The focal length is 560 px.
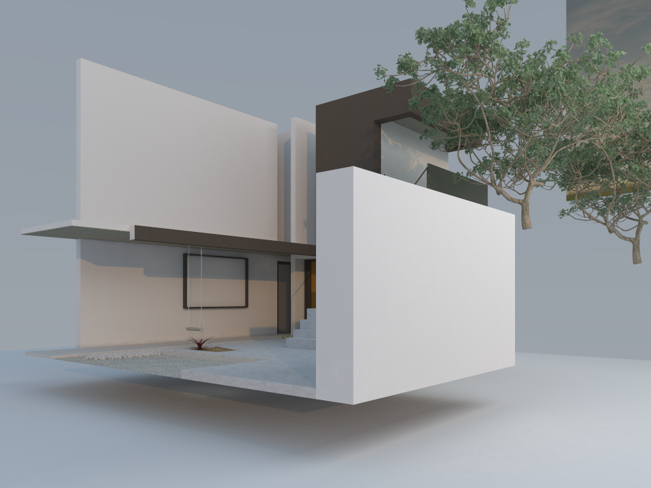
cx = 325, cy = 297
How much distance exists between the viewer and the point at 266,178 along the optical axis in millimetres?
15191

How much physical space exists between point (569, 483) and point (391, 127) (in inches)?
400

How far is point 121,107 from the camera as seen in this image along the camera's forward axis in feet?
39.1

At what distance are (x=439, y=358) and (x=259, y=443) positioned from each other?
240 cm

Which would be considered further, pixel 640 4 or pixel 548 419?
pixel 640 4

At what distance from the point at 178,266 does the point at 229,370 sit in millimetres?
6311

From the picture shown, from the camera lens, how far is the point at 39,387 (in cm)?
1064

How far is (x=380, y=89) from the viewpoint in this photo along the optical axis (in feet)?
41.8

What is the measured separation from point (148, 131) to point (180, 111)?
3.56 feet

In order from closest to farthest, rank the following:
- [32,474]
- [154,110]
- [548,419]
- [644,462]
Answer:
[32,474] → [644,462] → [548,419] → [154,110]

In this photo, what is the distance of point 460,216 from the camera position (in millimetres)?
7339

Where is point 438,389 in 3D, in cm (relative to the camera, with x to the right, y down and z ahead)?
(211, 171, 1043)

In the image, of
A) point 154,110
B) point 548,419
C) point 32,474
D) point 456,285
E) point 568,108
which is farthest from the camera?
point 154,110

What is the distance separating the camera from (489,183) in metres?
10.7

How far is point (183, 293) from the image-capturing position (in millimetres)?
13095

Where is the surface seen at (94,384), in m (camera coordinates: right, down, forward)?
(-4.54, 1.71, 11.03)

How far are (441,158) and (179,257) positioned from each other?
297 inches

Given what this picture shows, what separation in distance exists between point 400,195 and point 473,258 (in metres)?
1.93

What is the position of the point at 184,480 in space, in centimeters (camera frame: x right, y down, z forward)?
(-131, 170, 520)

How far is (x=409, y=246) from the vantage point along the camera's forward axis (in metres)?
6.36

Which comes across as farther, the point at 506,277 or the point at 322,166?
the point at 322,166

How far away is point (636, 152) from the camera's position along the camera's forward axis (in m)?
14.5

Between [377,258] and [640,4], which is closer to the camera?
[377,258]
